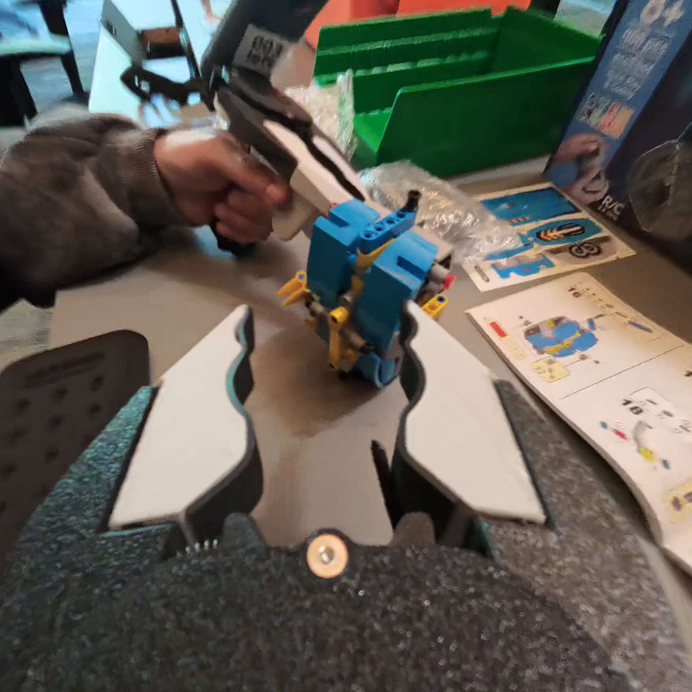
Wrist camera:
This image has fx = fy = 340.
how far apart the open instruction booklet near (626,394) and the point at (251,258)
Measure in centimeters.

31.5 cm

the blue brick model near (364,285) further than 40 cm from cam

no

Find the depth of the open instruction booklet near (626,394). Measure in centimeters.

23.6 cm

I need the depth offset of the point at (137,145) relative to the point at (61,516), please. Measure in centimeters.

19.5 cm

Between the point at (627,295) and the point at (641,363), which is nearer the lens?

the point at (641,363)

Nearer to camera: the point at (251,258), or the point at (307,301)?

the point at (307,301)

